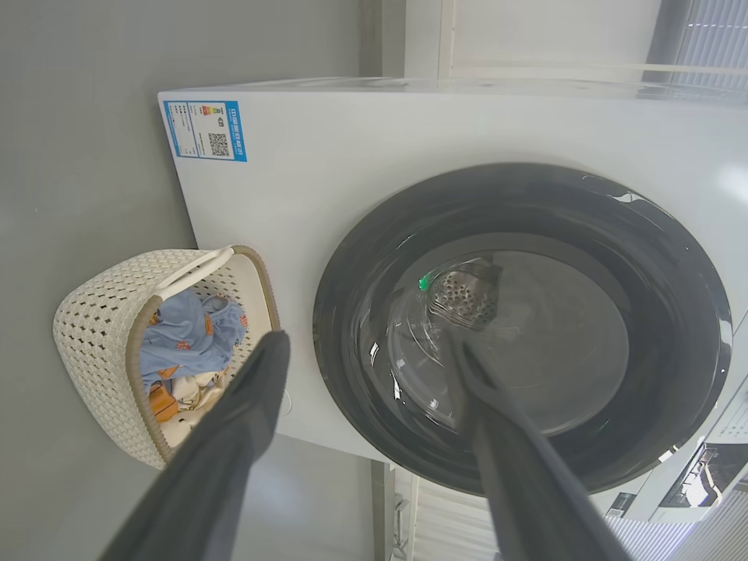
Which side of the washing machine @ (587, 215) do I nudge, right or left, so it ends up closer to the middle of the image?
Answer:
right
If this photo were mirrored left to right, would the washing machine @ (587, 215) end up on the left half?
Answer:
yes
